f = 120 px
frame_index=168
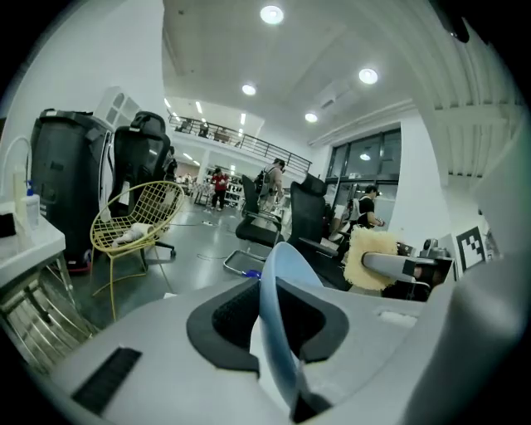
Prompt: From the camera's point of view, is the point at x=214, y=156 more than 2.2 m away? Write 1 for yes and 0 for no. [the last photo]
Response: 1

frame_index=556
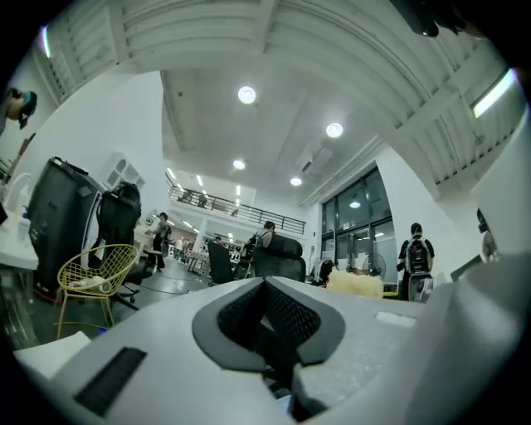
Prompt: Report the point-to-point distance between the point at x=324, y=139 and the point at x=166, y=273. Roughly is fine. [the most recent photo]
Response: 6.8 m

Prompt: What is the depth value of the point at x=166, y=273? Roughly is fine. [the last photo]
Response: 2.6 m

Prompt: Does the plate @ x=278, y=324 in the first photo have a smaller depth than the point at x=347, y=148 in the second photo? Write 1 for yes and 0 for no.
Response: 1

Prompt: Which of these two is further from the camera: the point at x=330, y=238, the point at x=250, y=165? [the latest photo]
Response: the point at x=250, y=165

